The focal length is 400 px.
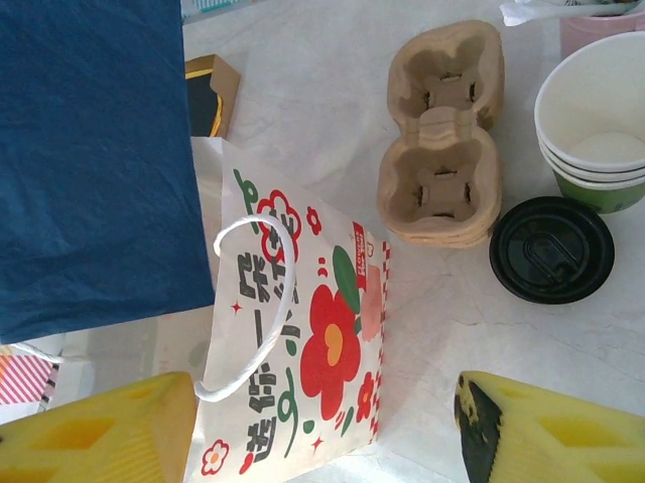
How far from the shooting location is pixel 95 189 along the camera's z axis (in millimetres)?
190

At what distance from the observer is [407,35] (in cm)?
50.7

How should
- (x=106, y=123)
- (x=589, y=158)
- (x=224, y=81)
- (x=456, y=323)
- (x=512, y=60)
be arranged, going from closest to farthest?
(x=106, y=123) < (x=589, y=158) < (x=456, y=323) < (x=512, y=60) < (x=224, y=81)

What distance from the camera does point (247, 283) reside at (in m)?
0.220

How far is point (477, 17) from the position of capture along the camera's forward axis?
46.1 cm

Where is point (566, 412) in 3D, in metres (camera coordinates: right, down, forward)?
(0.044, 0.030, 0.070)

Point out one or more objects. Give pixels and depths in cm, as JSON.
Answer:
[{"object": "loose lid", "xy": [551, 249], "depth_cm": 33.9}]

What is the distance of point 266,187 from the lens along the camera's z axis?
24.8cm

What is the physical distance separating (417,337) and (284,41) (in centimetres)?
50.1

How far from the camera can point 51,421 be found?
2.69 inches

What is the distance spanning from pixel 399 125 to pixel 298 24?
13.65 inches

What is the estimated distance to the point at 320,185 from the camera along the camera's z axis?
0.521 m

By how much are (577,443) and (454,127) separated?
0.326 m

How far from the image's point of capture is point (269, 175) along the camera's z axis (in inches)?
10.10

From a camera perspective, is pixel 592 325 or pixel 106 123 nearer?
pixel 106 123

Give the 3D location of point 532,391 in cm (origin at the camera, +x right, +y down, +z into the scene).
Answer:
(4.3, 3.0, 7.8)

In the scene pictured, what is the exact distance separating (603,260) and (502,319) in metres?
0.098

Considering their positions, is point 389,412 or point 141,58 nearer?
point 141,58
